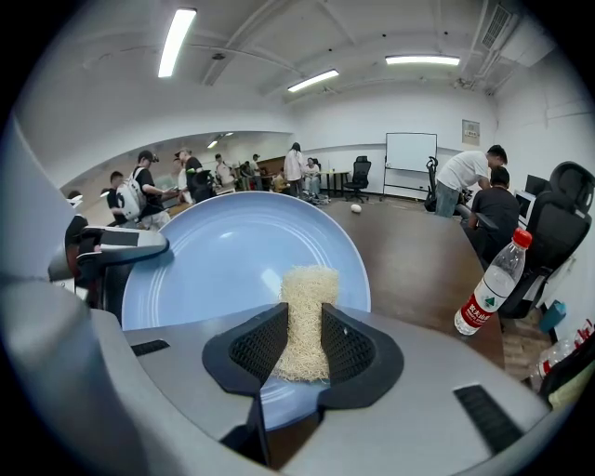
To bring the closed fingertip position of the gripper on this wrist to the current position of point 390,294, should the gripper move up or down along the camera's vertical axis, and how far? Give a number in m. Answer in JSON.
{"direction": "down", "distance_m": 0.090}

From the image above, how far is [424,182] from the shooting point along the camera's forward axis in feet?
8.622

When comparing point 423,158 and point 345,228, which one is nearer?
point 345,228

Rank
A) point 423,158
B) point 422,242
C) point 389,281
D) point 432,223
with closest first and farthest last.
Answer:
point 389,281, point 422,242, point 432,223, point 423,158

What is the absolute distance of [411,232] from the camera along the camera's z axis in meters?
0.519

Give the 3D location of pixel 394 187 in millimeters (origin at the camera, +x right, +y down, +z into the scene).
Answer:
(2263, -1231, 3123)

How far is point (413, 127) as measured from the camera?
2253 mm

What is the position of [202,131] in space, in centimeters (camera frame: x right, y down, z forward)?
(-221.1, -222.3, 216.8)

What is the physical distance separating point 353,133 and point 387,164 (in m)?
1.258

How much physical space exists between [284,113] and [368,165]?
10.286ft

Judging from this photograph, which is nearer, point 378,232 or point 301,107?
point 378,232

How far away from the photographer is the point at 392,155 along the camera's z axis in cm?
276.2

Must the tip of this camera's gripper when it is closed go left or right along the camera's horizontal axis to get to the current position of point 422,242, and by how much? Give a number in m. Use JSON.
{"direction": "right", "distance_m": 0.458}

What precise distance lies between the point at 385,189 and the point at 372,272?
372.2 centimetres

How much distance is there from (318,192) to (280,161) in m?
2.252

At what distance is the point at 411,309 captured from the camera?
248 mm

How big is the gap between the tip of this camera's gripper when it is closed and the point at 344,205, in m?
0.876

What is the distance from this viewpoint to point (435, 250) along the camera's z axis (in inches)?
15.50

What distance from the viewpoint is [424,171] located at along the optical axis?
2457mm

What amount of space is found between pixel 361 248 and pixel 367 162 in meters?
3.363

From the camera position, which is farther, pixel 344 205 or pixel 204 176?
pixel 204 176

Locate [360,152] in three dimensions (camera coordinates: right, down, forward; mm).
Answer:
(1489, -2290, 3364)

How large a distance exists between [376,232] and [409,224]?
0.207 metres

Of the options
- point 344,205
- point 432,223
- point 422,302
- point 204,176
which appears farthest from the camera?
point 204,176

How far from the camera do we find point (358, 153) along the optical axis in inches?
134.34

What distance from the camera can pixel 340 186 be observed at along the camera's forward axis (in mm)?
3923

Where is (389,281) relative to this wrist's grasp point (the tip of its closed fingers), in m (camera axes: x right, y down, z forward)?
(0.229, 0.069, 0.226)
